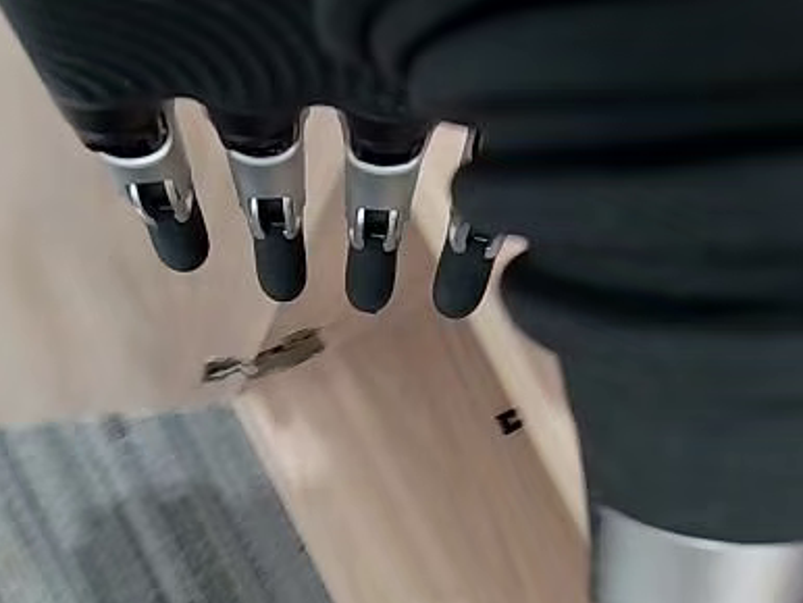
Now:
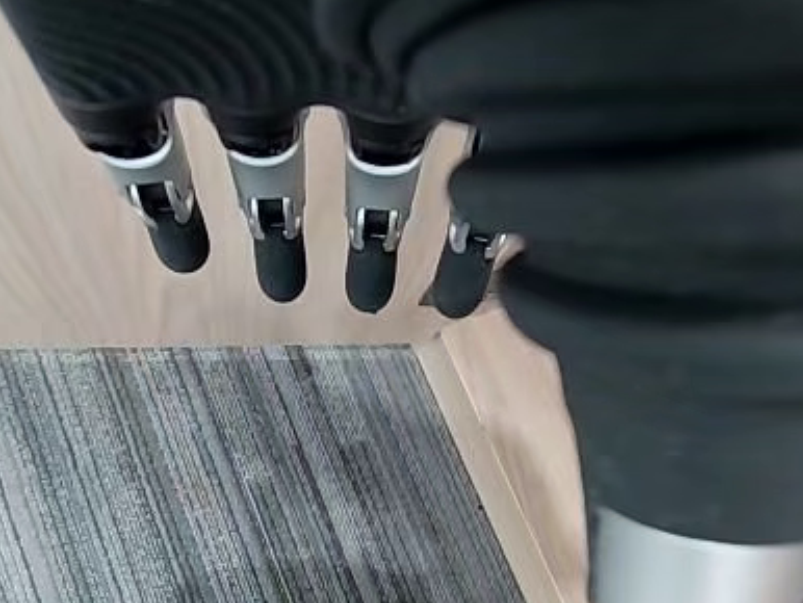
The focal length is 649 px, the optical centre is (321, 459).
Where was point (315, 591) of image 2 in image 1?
out of view
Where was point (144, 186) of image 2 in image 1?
on the gripper
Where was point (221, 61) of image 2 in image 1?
on the gripper
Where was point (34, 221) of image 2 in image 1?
out of view
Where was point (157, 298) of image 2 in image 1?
out of view
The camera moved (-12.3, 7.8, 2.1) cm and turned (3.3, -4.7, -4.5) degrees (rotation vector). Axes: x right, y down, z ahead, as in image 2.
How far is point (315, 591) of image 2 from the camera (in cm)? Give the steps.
Same point in image 1: out of view, so can't triangulate
Depth by eye ≈ 56.8 cm
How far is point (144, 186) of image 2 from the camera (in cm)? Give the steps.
Same point in image 1: it moves with the camera, so can't triangulate
Depth by eye ≈ 13.5 cm
